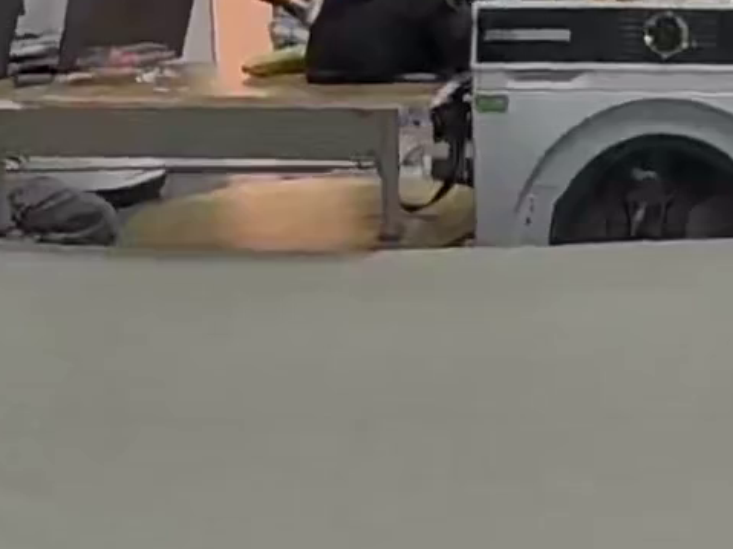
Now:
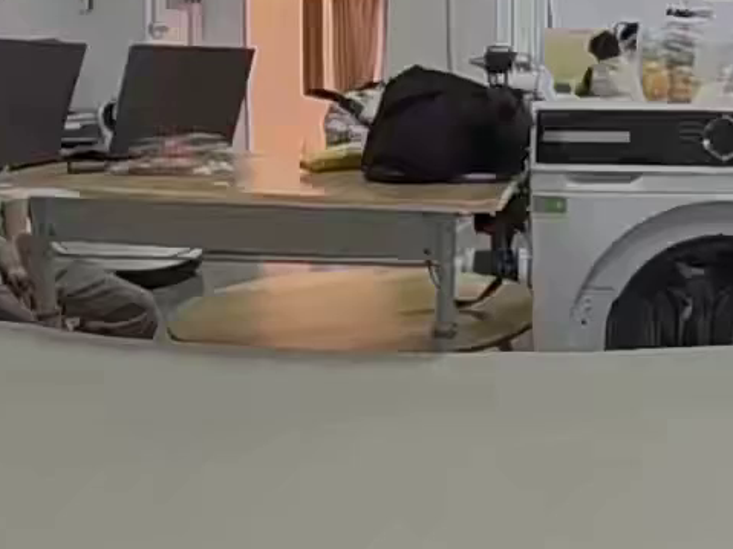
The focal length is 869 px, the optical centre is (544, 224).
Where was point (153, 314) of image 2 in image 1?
[108, 225]
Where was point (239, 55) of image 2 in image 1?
out of view
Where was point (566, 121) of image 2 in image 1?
[507, 19]
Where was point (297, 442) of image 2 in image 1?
[221, 334]
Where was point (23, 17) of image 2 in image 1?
out of view
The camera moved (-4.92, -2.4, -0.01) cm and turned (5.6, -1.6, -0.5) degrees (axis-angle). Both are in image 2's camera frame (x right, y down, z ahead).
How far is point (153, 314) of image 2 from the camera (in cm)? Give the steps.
Same point in image 1: (108, 225)
Lens distortion: too large to triangulate
Depth by eye ≈ 186.9 cm
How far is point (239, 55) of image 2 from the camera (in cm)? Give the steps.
Same point in image 1: out of view, so can't triangulate
Depth by eye ≈ 163.0 cm
